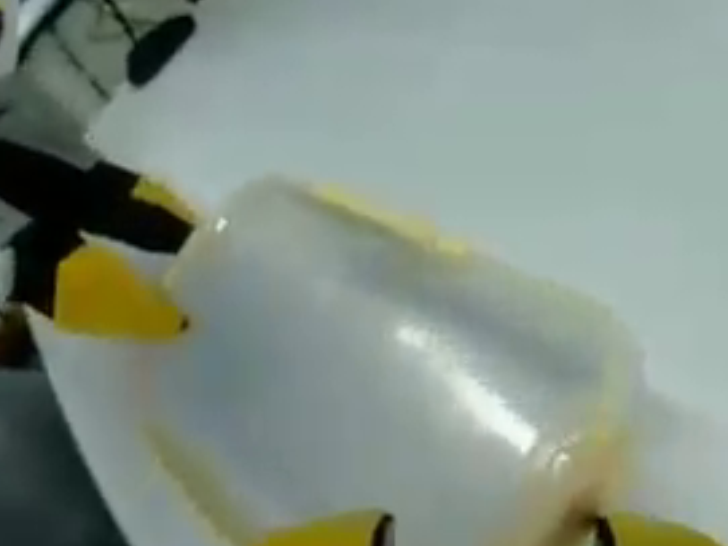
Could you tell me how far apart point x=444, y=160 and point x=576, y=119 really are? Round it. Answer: 0.07 m
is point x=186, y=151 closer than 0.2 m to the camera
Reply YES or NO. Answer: NO
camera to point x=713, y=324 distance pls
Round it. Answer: 0.18 m
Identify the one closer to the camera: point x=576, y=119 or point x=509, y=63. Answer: Point x=576, y=119
